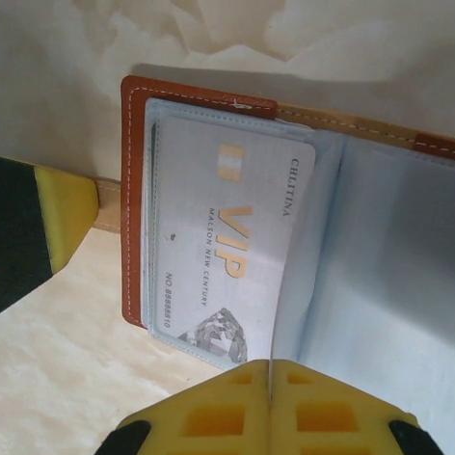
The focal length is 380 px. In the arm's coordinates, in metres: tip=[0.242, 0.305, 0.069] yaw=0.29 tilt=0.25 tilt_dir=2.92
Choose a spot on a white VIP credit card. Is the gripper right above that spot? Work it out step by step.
White VIP credit card: at (227, 280)
Spot straight below the gripper: (299, 292)
Gap right in the picture ≈ -0.027 m
Gap up in the picture ≈ 0.002 m
Picture right, in the arm's axes = (cos(yaw), sin(yaw)) = (cos(0.29), sin(0.29)) = (0.958, 0.286)
Picture up, in the arm's axes = (-sin(yaw), cos(yaw)) = (-0.286, 0.958)
Move = gap right · picture right + gap up · picture up = -0.027 · (0.958, 0.286) + 0.002 · (-0.286, 0.958) = (-0.026, -0.006) m
Goal = tip + move = (0.242, 0.305) + (-0.026, -0.006) = (0.216, 0.299) m
Distance to move = √((-0.026)² + (-0.006)²) = 0.027 m
Lined up (within 0.02 m)? 0.027 ≥ 0.02, so no
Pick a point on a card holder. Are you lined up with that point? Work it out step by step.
Card holder: at (414, 270)
Spot straight below the gripper: (299, 292)
Gap right in the picture ≈ 0.038 m
Gap up in the picture ≈ 0.013 m
Picture right, in the arm's axes = (cos(yaw), sin(yaw)) = (cos(0.29), sin(0.29)) = (0.958, 0.286)
Picture up, in the arm's axes = (-sin(yaw), cos(yaw)) = (-0.286, 0.958)
Move = gap right · picture right + gap up · picture up = 0.038 · (0.958, 0.286) + 0.013 · (-0.286, 0.958) = (0.033, 0.023) m
Goal = tip + move = (0.242, 0.305) + (0.033, 0.023) = (0.275, 0.328) m
Distance to move = √(0.033² + 0.023²) = 0.040 m
Lined up (within 0.02 m)? 0.040 ≥ 0.02, so no
